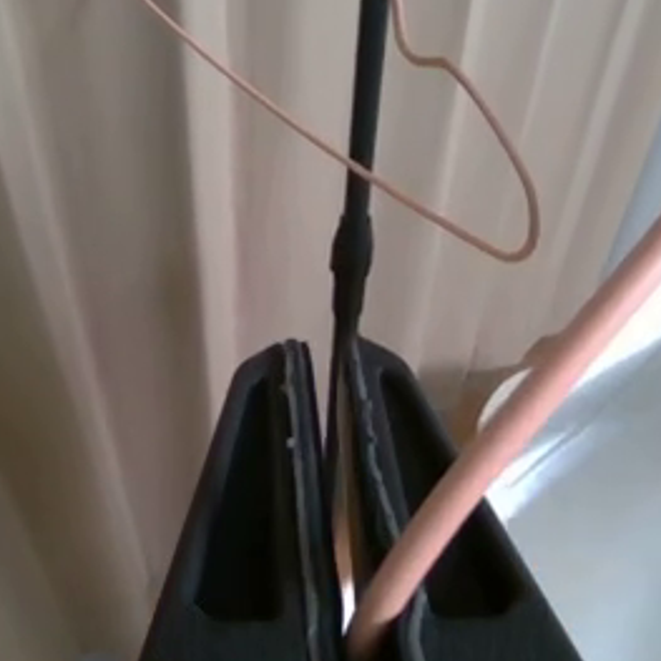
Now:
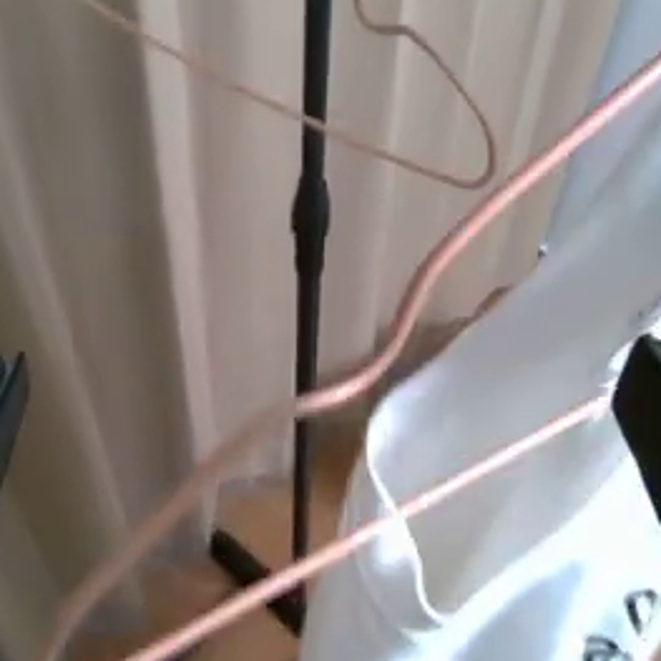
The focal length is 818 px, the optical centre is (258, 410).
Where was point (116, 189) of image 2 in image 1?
[149, 219]
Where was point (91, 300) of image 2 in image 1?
[118, 331]
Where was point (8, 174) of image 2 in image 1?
[36, 198]
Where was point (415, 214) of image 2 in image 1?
[461, 258]
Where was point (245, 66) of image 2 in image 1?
[290, 97]
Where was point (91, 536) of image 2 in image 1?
[105, 574]
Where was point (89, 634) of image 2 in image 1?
out of view
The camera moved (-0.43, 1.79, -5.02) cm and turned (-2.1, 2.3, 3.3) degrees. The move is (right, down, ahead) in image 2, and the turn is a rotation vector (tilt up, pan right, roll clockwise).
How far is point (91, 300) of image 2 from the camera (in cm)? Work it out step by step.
Same point in image 1: (118, 331)
Lens distortion: small
Without the rotation = (118, 331) rotated by (2.1, -2.3, -3.3) degrees = (78, 309)
Disparity in x = 78 - 91 = -13 px
Pixels from centre = 78 - 258 = -180 px
Depth = (focal length * move right - pixels from centre * move ahead) / disparity = (818 * (-0.43) - (-180) * (-5.02)) / (-13) = (-351.74 - 903.6) / (-13) = -1255.34 / (-13) = 96.6 cm
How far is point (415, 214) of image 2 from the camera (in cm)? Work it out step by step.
Same point in image 1: (461, 258)
Lens distortion: small
Without the rotation = (461, 258) rotated by (2.1, -2.3, -3.3) degrees = (418, 218)
Disparity in y = 218 - 214 = 4 px, too small to triangulate
Depth: about 134.8 cm
